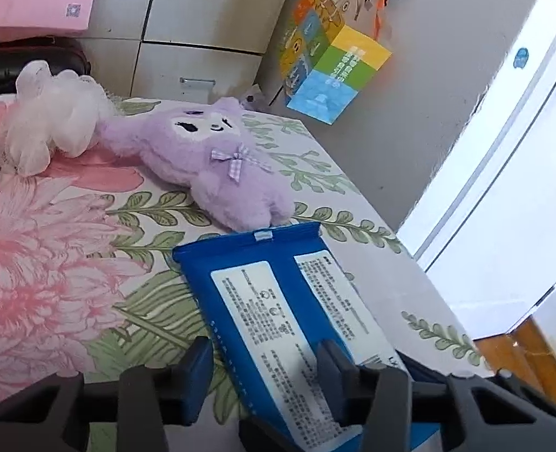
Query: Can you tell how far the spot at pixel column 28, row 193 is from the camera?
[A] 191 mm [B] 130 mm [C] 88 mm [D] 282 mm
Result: [A]
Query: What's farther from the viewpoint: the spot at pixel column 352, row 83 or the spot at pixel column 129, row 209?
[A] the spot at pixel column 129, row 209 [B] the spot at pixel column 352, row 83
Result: [B]
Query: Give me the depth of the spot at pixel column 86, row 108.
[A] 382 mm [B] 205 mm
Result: [B]
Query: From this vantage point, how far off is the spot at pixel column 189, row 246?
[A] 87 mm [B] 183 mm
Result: [B]
